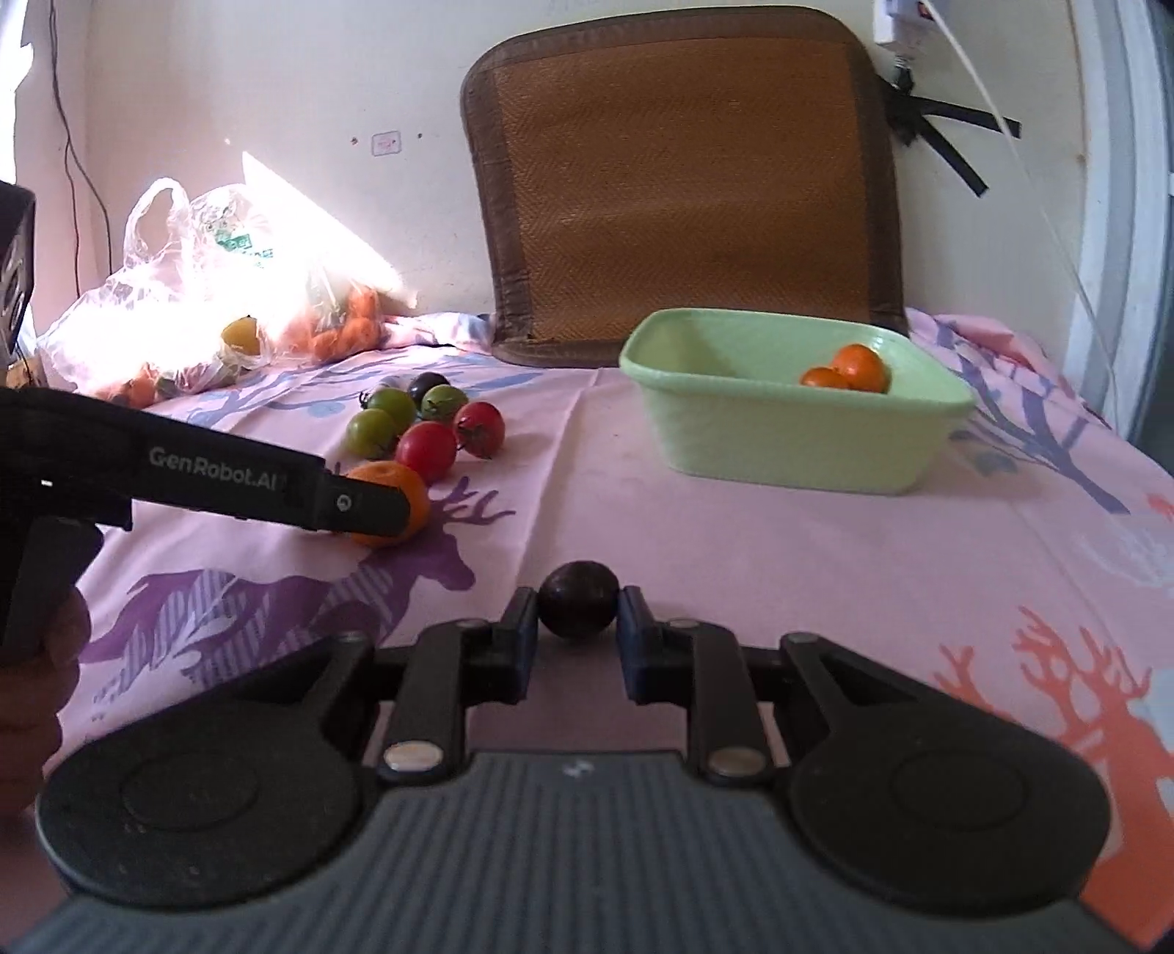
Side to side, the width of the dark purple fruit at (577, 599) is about 23 mm.
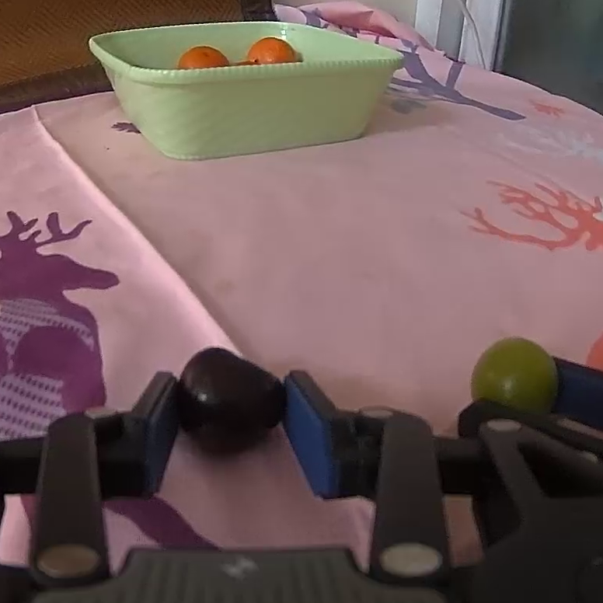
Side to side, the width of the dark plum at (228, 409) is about 28 mm.
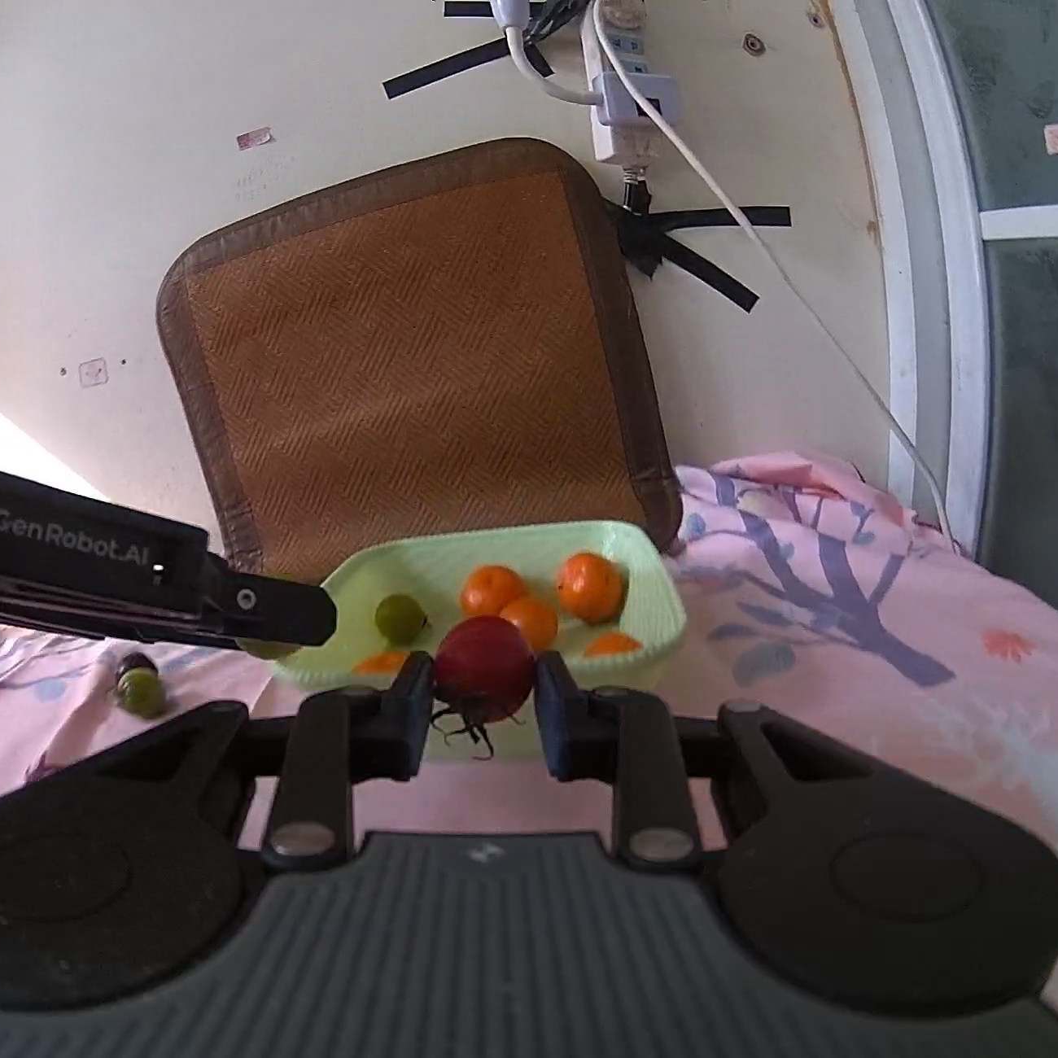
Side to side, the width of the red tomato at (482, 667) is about 24 mm.
